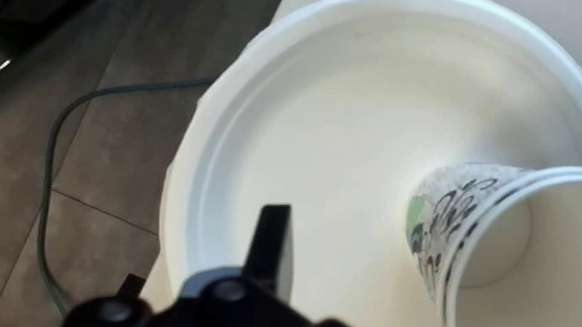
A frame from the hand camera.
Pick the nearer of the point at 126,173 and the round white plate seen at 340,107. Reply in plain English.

The round white plate seen at 340,107 is closer.

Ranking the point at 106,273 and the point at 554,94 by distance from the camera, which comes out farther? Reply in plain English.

The point at 106,273 is further.

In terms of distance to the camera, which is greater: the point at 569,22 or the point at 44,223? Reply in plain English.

The farther one is the point at 44,223.

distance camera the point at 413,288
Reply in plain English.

It's roughly 32cm from the lens.

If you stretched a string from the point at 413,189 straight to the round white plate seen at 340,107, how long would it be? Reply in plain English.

Looks like 5cm.

